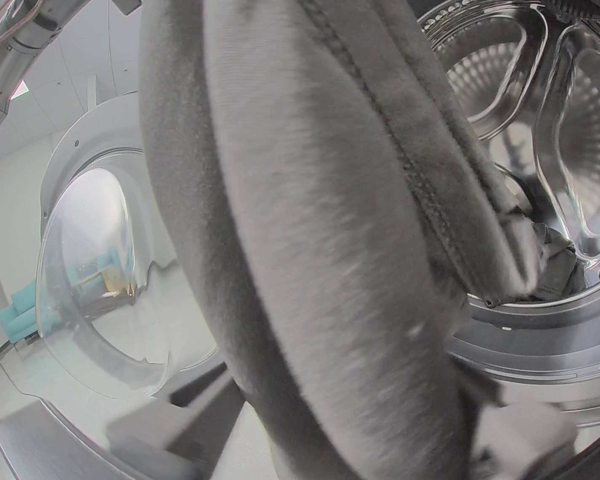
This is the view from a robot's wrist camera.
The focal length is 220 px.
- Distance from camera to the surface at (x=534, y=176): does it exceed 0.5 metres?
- No.
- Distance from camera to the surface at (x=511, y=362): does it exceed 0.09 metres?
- Yes.
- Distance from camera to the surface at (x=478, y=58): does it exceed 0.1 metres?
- Yes.
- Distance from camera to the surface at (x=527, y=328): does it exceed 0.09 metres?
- Yes.
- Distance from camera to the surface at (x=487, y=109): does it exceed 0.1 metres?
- Yes.
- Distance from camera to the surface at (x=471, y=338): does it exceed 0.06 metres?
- Yes.
